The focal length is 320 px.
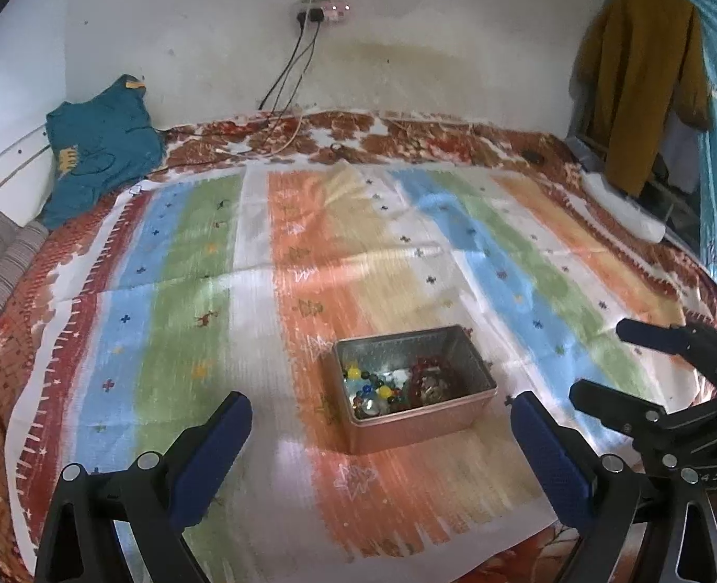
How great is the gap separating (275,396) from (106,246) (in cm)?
49.3

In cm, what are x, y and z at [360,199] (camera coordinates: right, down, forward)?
(0.2, -19.4, 65.9)

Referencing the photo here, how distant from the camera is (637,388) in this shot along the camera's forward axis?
13.37 inches

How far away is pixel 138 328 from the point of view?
0.357 m

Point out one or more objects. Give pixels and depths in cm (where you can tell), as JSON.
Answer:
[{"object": "striped cloth", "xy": [192, 286], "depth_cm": 41.6}, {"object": "small metal tin", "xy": [462, 415], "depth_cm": 27.5}, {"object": "teal garment", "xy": [98, 144]}, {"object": "dark red bead bracelet", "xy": [427, 375]}, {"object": "multicoloured bead strand", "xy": [372, 388]}]

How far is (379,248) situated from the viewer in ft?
1.744

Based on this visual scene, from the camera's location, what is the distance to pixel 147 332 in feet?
1.167

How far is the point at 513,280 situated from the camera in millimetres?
508

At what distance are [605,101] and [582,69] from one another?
0.201 metres

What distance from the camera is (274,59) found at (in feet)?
2.765

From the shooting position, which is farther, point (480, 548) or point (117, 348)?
point (117, 348)

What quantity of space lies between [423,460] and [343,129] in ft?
3.196

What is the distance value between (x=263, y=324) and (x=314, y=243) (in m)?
0.194

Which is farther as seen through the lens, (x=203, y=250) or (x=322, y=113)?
(x=322, y=113)

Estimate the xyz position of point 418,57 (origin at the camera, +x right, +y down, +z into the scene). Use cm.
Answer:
(19.5, -84.0, 91.5)

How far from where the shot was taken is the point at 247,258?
19.03 inches

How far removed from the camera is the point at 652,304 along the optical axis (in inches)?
19.73

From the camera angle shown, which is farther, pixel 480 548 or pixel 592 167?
pixel 592 167
